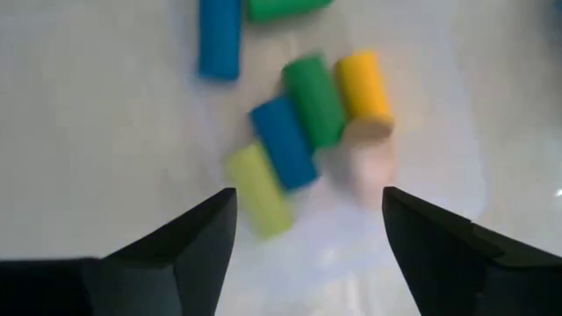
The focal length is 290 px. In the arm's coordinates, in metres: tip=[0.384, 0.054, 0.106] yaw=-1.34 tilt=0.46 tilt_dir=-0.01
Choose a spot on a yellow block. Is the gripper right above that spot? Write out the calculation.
Yellow block: at (250, 171)
Spot straight below the gripper: (282, 195)
Error right in the picture ~ -0.022 m
Error up in the picture ~ 0.015 m
Picture right, in the arm's axes = (cos(yaw), sin(yaw)) = (cos(-1.34), sin(-1.34)) = (0.229, -0.973)
Picture up, in the arm's axes = (-sin(yaw), cos(yaw)) = (0.973, 0.229)
Move = error right * picture right + error up * picture up = -0.022 * (0.229, -0.973) + 0.015 * (0.973, 0.229) = (0.010, 0.025) m
New position = tip + move = (0.384, 0.054) + (0.010, 0.025) = (0.394, 0.079) m
Distance to move = sqrt(0.010**2 + 0.025**2) = 0.027 m
Lined up (within 0.02 m)? 0.027 >= 0.02, so no
